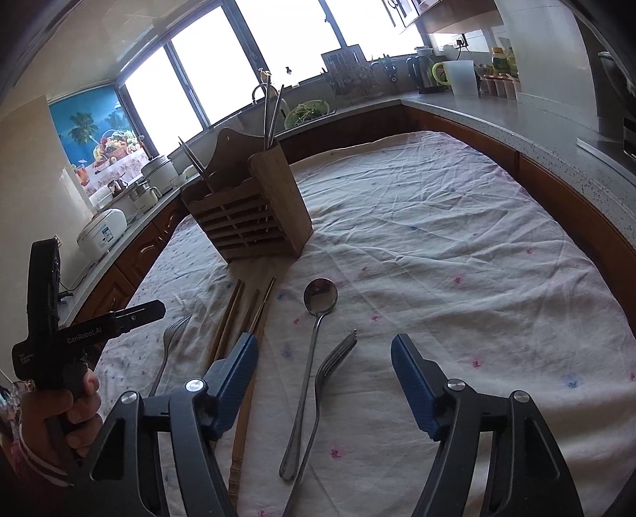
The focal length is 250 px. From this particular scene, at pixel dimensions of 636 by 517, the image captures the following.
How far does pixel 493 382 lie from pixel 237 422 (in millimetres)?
199

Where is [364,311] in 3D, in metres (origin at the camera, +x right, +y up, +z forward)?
(0.037, -0.034, 0.212)

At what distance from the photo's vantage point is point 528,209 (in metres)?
0.208

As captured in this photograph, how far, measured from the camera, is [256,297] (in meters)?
0.279

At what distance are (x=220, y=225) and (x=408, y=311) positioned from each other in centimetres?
26.3

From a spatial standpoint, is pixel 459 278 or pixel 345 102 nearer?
pixel 459 278

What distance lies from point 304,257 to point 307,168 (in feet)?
1.070

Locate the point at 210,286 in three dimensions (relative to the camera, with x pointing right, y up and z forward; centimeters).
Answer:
(-16.7, -2.0, 33.6)

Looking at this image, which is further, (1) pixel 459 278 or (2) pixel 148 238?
(2) pixel 148 238

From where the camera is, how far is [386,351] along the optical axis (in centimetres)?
17.6

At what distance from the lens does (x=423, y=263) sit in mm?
223

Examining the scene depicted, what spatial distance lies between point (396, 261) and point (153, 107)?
264.7cm

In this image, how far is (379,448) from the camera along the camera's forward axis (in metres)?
0.124

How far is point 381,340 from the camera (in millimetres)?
185

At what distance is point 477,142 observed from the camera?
0.425m

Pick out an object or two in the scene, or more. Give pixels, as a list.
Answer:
- windows (223, 68)

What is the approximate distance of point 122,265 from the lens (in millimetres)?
895

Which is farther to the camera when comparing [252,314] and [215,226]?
[215,226]
